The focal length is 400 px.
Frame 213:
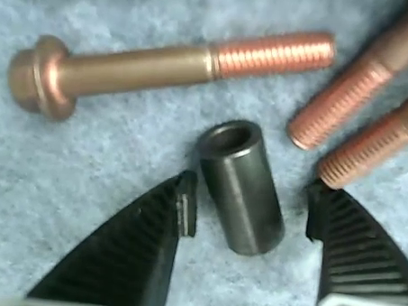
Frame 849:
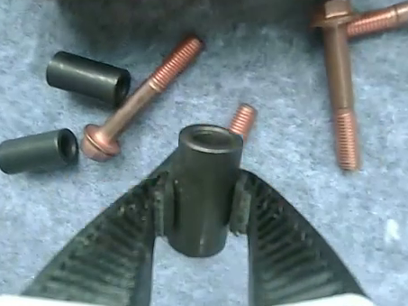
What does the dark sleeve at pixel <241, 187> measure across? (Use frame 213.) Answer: 1.7 cm
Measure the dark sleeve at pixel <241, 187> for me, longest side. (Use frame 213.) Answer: 3.8 cm
